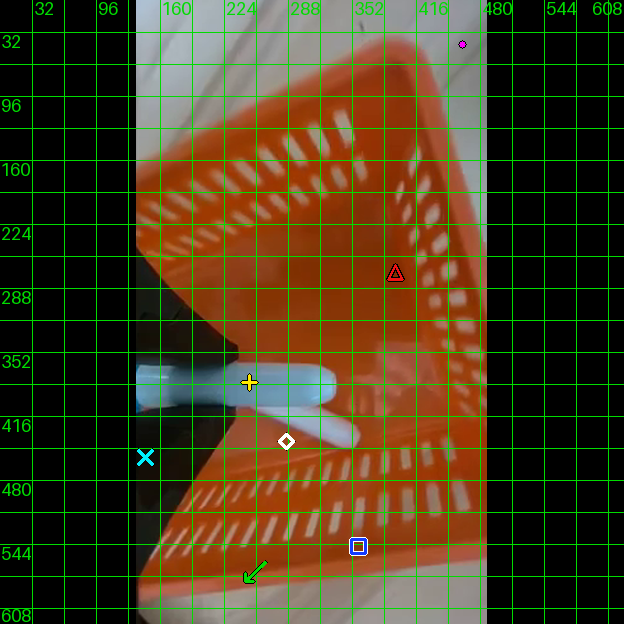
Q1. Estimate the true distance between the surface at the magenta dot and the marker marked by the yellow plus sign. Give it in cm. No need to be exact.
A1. Approx. 13 cm.

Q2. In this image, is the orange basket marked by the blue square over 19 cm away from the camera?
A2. No.

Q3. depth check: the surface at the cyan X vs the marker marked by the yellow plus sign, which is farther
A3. The marker marked by the yellow plus sign.

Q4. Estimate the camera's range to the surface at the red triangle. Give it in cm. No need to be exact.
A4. Approx. 14 cm.

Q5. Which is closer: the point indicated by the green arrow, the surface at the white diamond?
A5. The point indicated by the green arrow.

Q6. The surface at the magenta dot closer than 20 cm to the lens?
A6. Yes.

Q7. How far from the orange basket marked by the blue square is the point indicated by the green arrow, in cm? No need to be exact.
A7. Approx. 3 cm.

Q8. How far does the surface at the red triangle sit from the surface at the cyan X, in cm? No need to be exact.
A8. Approx. 10 cm.

